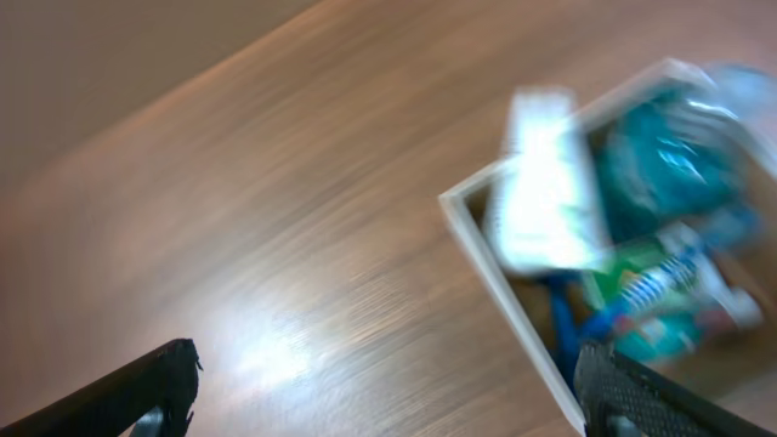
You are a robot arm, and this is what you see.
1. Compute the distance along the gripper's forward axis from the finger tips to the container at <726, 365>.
150 millimetres
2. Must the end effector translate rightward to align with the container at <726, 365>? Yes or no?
yes
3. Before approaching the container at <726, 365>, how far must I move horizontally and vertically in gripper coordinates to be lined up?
right 259 millimetres, then down 161 millimetres
